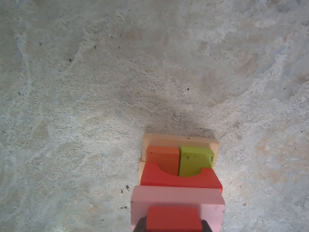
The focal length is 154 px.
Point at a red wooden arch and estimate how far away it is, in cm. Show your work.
Pixel: (210, 180)
Edges: (142, 173), (219, 181)
Size in pixels = √((219 − 142)² + (181 − 173)²) = 77 px
True size ≈ 5.9 cm
Distance from the camera = focal length × true size / size in pixels = 154 × 5.9 / 77 = 11.8 cm
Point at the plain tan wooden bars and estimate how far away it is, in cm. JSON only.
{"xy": [178, 140], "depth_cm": 14.7}
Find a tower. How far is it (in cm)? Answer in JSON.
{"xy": [178, 182], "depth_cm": 11.0}
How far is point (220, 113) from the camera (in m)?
0.15
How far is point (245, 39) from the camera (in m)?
0.14
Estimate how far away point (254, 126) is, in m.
0.16
